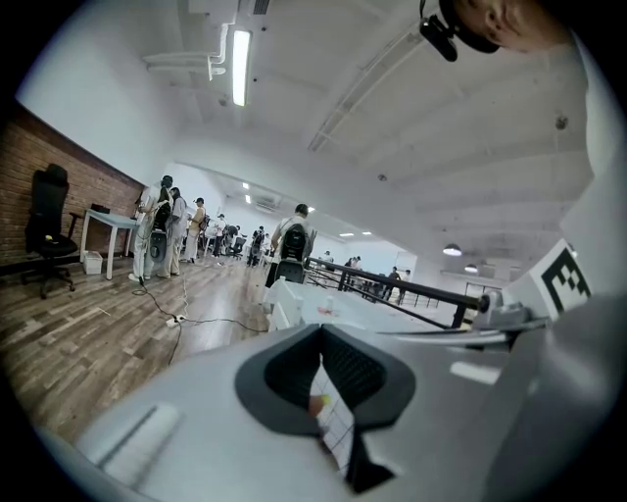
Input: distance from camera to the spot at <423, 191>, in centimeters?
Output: Approx. 320.3 centimeters.
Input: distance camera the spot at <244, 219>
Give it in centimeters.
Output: Approx. 501.4 centimeters.
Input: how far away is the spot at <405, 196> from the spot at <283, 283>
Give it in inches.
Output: Approx. 175.3 inches.
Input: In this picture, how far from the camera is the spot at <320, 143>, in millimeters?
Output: Approx. 2708 millimeters.
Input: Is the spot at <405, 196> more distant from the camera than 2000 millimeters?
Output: Yes.
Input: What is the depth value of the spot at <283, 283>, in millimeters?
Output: Approx. 701 millimeters.
